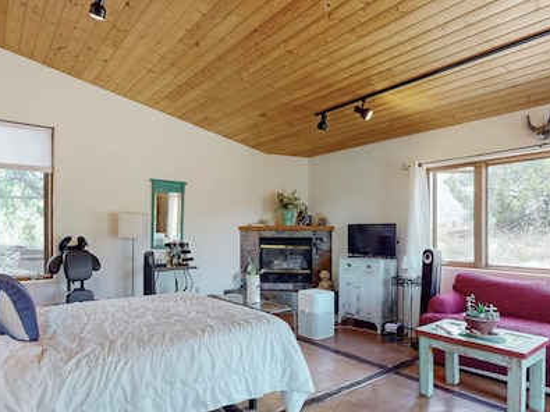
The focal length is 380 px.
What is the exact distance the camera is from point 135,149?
5113mm

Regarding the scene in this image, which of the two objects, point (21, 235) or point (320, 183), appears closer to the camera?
point (21, 235)

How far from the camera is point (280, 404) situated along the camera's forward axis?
2.82 meters

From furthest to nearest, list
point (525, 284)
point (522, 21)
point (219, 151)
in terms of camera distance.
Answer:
point (219, 151) > point (525, 284) > point (522, 21)

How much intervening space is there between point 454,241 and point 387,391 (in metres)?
2.36

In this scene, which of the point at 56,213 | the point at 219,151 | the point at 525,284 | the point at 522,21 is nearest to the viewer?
the point at 522,21

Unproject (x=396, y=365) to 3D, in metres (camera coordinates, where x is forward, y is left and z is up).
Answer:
(3.65, -1.18, -1.56)

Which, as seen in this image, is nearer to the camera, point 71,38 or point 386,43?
point 386,43

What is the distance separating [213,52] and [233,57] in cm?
18

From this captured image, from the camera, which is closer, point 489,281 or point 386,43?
point 386,43

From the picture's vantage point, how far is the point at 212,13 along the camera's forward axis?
121 inches

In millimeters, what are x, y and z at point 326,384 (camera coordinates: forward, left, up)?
(3178, -436, -1524)

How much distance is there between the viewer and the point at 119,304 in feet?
10.1

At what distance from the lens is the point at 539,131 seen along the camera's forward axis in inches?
151

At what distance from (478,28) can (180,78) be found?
2.86m

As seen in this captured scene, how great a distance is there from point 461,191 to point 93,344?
4284 millimetres

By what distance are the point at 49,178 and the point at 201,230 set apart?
2.01 metres

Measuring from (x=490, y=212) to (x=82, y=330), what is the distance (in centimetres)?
426

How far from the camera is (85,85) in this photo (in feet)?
15.7

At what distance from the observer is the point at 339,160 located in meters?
5.96

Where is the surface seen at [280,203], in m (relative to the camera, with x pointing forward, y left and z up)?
(6.21, -0.09, 0.02)

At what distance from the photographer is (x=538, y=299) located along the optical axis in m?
3.62

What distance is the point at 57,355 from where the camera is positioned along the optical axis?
6.13 ft
